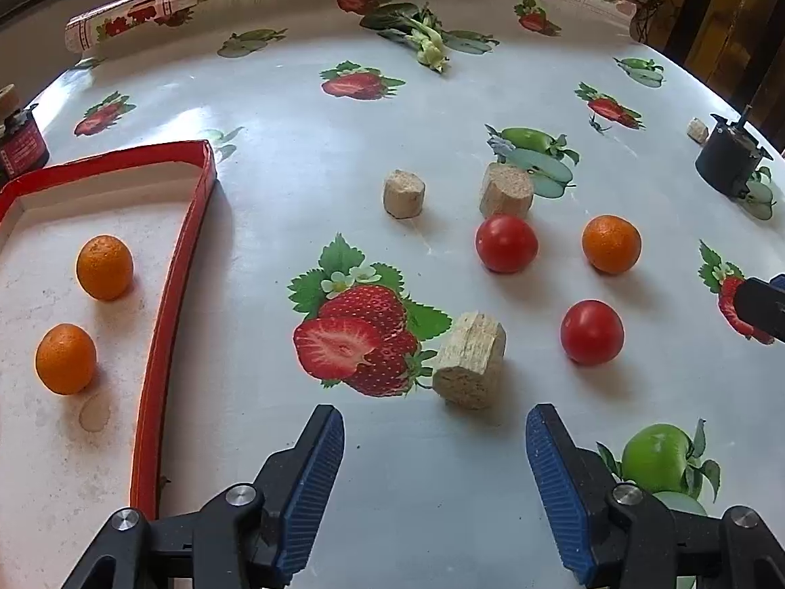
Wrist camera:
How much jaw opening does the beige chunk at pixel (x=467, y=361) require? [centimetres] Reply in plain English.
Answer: The width across the beige chunk at pixel (x=467, y=361) works out to 2.6 cm.
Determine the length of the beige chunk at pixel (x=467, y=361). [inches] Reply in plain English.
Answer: In the real world, the longest dimension of the beige chunk at pixel (x=467, y=361) is about 1.6 in.
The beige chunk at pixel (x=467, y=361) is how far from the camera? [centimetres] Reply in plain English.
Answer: In camera coordinates, the beige chunk at pixel (x=467, y=361) has a depth of 16.6 cm.
